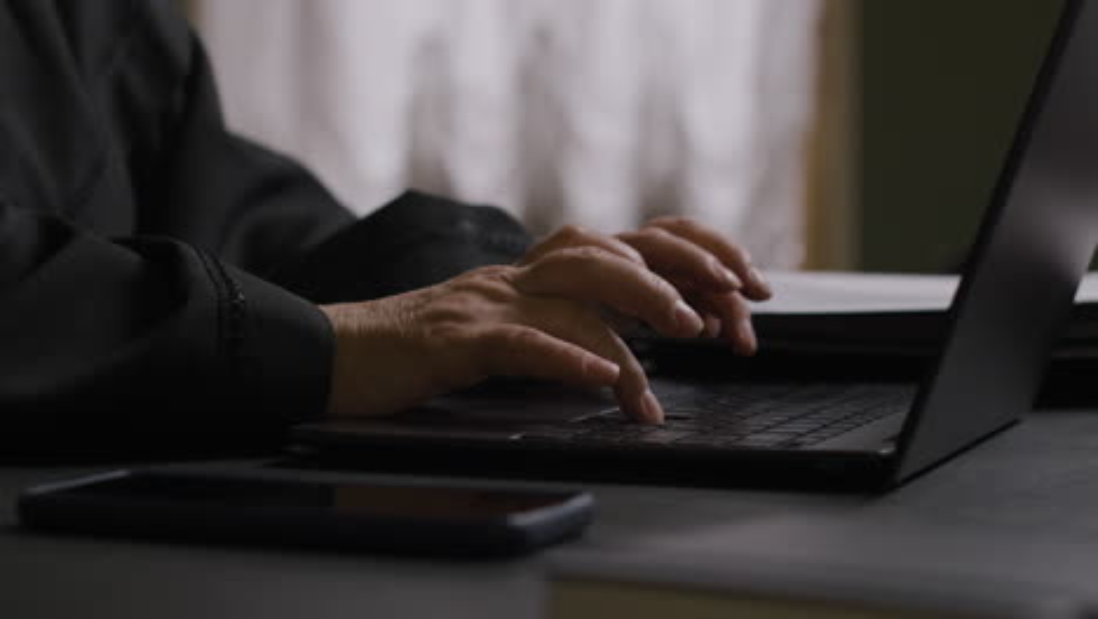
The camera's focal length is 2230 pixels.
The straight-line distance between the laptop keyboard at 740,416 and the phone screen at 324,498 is 210 mm.
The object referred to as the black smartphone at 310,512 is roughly 144 mm long.
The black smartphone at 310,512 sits 558 mm from the camera.
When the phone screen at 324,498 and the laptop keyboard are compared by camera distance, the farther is the laptop keyboard.
